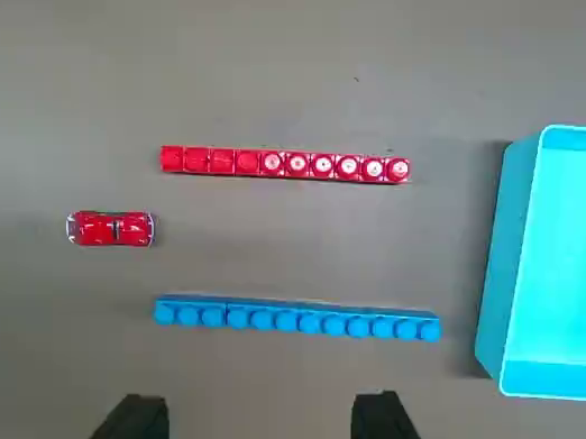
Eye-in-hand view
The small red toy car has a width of 4 centimeters.
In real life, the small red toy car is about 12 centimeters long.
